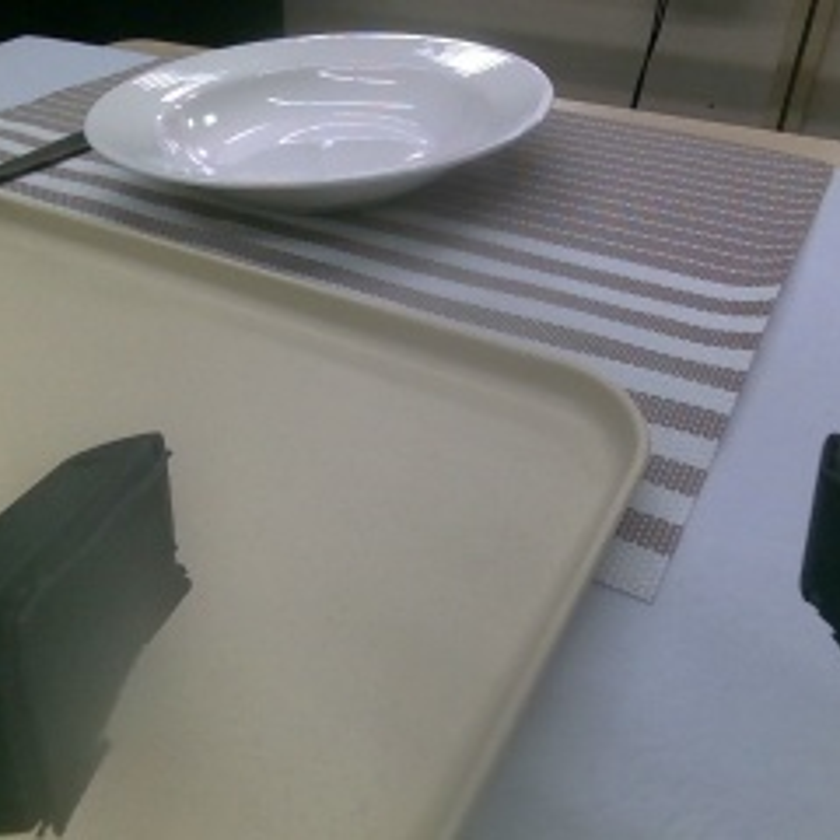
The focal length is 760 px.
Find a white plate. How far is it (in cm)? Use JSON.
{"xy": [320, 120], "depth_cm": 40.1}
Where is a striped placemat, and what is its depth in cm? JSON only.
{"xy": [603, 246], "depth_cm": 29.3}
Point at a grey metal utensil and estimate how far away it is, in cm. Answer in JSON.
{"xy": [36, 162], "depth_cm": 38.0}
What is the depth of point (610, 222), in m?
0.310
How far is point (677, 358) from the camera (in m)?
0.237
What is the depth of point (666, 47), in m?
1.283
